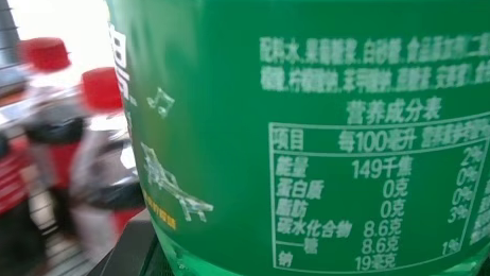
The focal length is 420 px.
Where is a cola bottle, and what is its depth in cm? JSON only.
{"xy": [53, 122], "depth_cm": 27.2}
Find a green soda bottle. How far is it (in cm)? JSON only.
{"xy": [336, 74], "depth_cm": 4.8}
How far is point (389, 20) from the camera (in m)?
0.045
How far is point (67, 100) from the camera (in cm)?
27.7
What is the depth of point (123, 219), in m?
0.210
